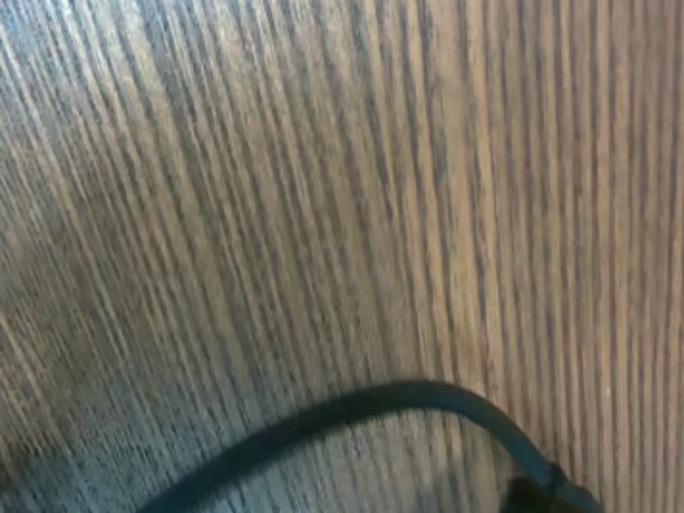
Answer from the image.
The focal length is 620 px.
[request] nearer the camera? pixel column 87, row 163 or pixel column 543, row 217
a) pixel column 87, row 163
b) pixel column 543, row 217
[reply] a) pixel column 87, row 163
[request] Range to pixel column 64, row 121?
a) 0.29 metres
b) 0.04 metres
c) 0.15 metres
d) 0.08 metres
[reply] d) 0.08 metres
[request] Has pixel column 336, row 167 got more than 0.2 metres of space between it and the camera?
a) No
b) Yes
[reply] a) No
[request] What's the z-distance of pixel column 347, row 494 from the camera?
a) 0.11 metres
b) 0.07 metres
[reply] a) 0.11 metres
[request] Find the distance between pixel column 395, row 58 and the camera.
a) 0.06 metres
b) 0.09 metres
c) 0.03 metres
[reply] b) 0.09 metres
